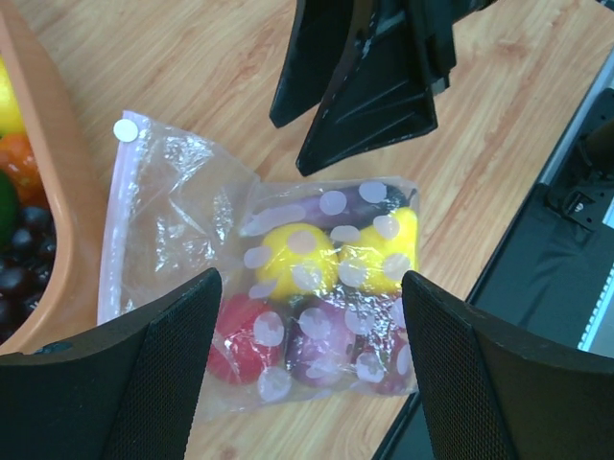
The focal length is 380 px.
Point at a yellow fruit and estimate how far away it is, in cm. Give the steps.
Position in the image: (374, 264)
Endpoints: (378, 218), (378, 294)
Size in pixels = 294 - 218 = 76 px
True size ≈ 7.0 cm
Distance from the camera = focal length × true size / size in pixels = 380 × 7.0 / 76 = 35.0 cm
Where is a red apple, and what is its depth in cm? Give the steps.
Position in the image: (250, 331)
Endpoints: (238, 383), (258, 300)
Size in pixels = √((258 - 238)² + (383 - 300)²) = 85 px
True size ≈ 6.1 cm
Distance from the camera = focal length × true size / size in pixels = 380 × 6.1 / 85 = 27.3 cm
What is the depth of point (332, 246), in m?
0.33
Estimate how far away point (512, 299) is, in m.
0.41
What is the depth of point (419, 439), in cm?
36.4
